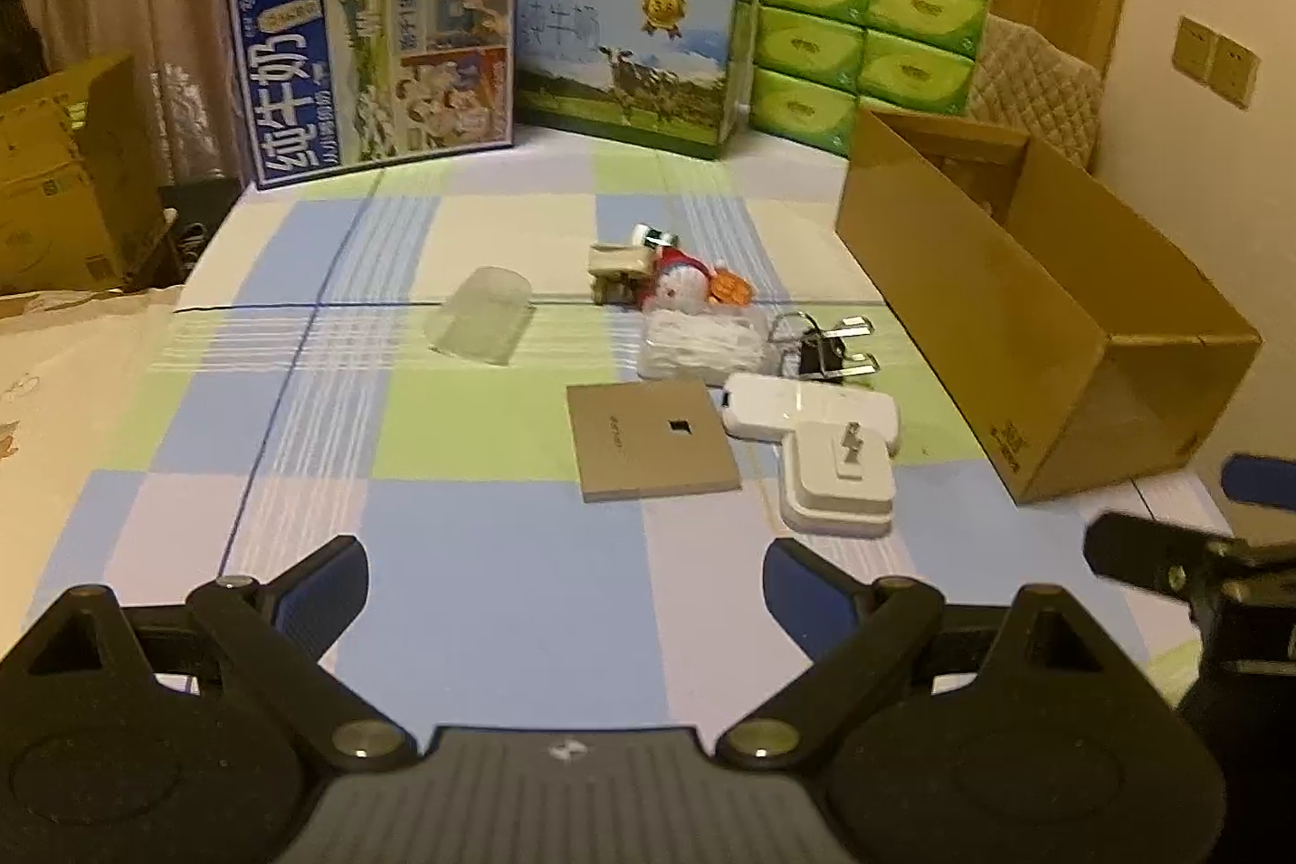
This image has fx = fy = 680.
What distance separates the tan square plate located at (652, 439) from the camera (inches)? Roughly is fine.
15
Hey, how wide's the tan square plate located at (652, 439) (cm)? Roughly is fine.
9
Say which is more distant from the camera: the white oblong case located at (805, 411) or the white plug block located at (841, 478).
white oblong case
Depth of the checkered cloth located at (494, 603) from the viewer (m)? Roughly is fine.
0.31
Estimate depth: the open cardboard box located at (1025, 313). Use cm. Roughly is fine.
34
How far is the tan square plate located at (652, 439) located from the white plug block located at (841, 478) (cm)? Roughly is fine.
11
